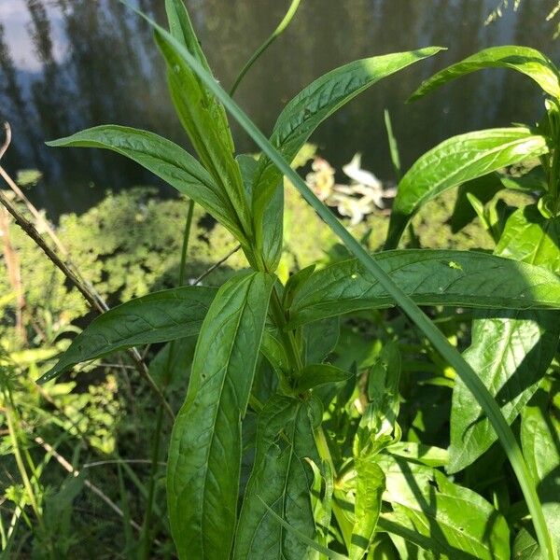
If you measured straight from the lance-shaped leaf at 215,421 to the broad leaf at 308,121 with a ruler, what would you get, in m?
0.111

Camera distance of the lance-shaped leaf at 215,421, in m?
0.308

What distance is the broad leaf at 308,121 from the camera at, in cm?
33.3

